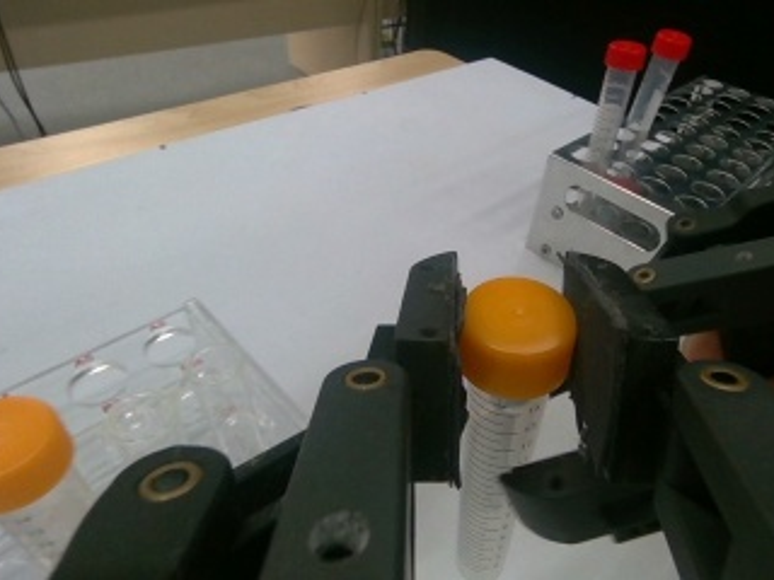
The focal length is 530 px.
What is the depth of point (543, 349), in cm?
8.9
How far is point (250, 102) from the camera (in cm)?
52.0
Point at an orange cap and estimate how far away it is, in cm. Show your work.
Position in the image: (6, 438)
Opposite edges: (8, 397), (8, 511)
Apparent size = 511 - 397 = 114 px
Actual size ≈ 2.2 cm
Depth = focal length × actual size / apparent size = 530 × 2.2 / 114 = 10.2 cm
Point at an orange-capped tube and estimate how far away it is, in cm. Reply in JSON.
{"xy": [518, 315], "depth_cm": 9.1}
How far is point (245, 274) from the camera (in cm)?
31.8
